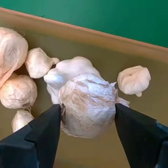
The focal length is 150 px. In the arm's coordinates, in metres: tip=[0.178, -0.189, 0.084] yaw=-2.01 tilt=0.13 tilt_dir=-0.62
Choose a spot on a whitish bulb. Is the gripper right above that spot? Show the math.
Whitish bulb: at (87, 109)
Where the gripper would land: (86, 111)
Offset right in the picture ≈ 0.001 m
Offset up in the picture ≈ 0.006 m
Picture right, in the arm's axes = (cos(yaw), sin(yaw)) = (cos(-2.01), sin(-2.01)) = (-0.425, -0.905)
Picture up, in the arm's axes = (-sin(yaw), cos(yaw)) = (0.905, -0.425)
Move = offset right · picture right + offset up · picture up = 0.001 · (-0.425, -0.905) + 0.006 · (0.905, -0.425) = (0.005, -0.003) m
New position = tip + move = (0.178, -0.189) + (0.005, -0.003) = (0.183, -0.192) m
Length of the move = √(0.005² + (-0.003)²) = 0.006 m
Lined up (within 0.02 m)? 0.006 < 0.02, so yes
